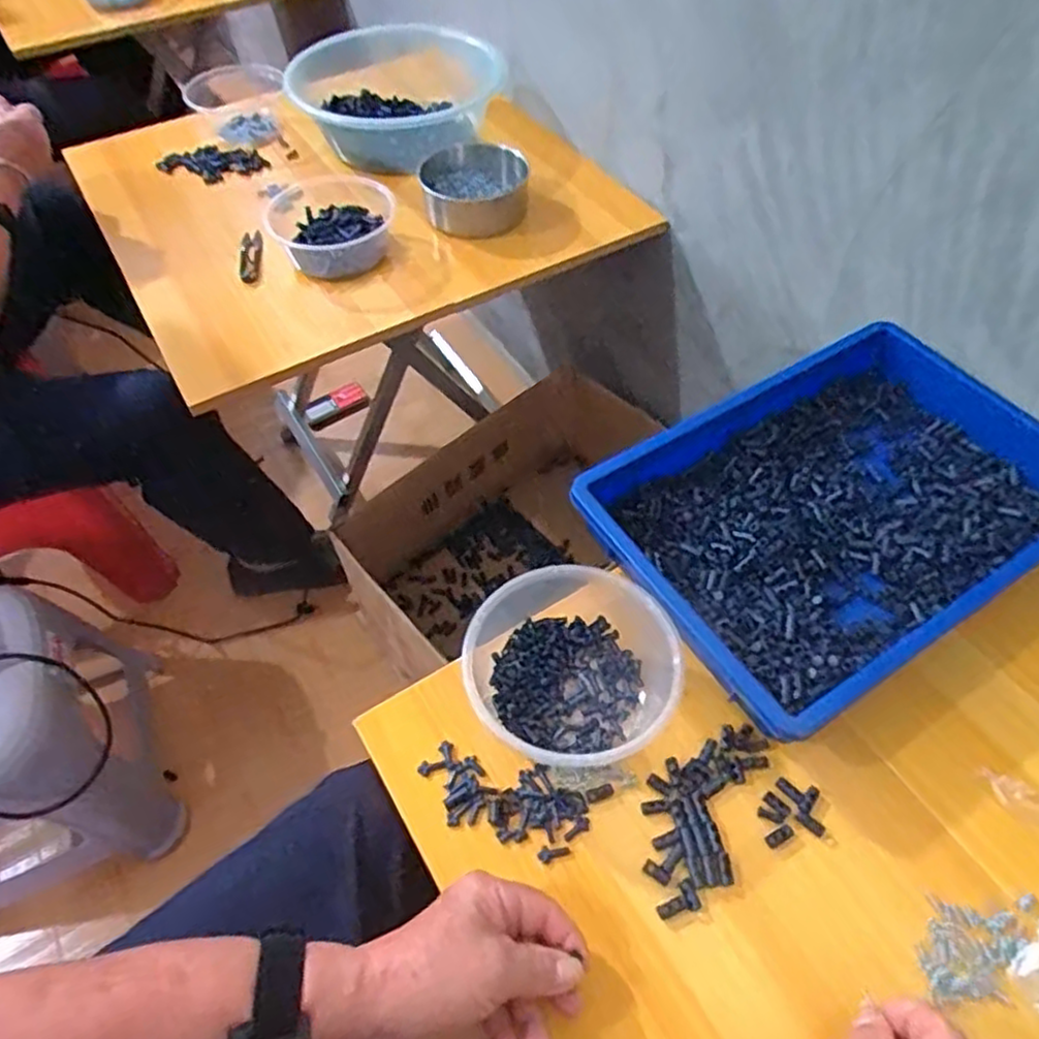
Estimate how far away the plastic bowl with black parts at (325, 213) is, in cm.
88.4
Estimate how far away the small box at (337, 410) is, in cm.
140.0
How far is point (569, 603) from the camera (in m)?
0.481
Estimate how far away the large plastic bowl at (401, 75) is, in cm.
103.7
